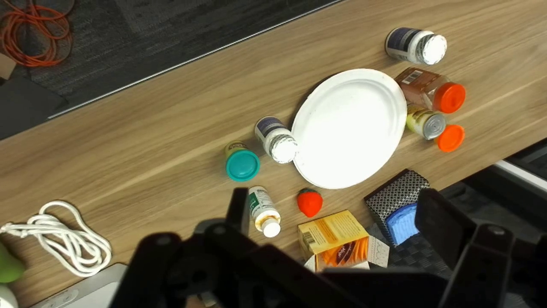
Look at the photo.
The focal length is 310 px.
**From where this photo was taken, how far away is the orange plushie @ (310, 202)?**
Its depth is about 55 cm.

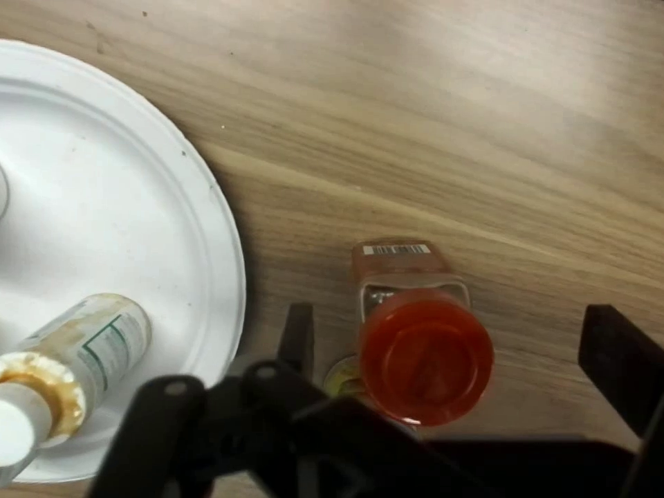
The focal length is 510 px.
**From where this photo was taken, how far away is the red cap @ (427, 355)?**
Its depth is about 16 cm.

